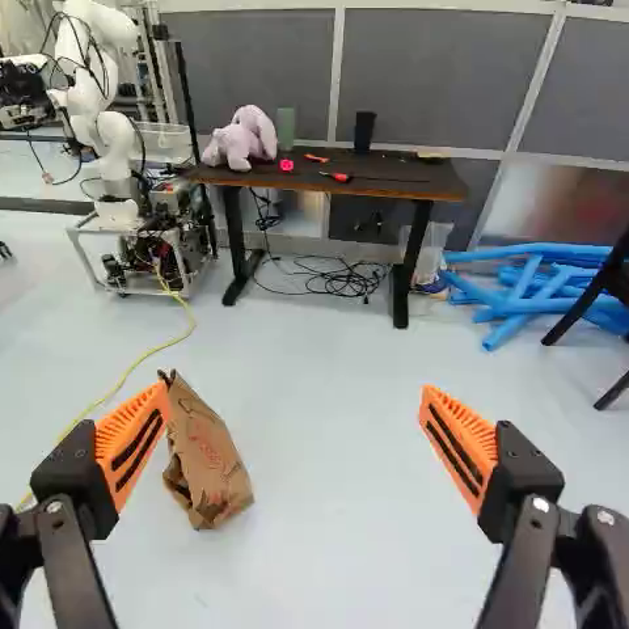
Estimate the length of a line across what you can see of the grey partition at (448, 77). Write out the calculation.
Real span ≈ 83.8 cm
Edge pixels: (341, 71), (530, 83)
Apparent span = √((530 - 341)² + (83 - 71)²) = 189 px
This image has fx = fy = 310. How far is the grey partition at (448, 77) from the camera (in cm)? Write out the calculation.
Depth = focal length × real span / apparent span = 310 × 83.8 / 189 = 137.4 cm
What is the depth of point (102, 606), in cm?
7.9
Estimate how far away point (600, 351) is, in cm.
141.6
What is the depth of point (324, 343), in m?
1.44
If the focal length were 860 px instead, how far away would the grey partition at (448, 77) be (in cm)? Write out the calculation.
Depth = focal length × real span / apparent span = 860 × 83.8 / 189 = 381.3 cm
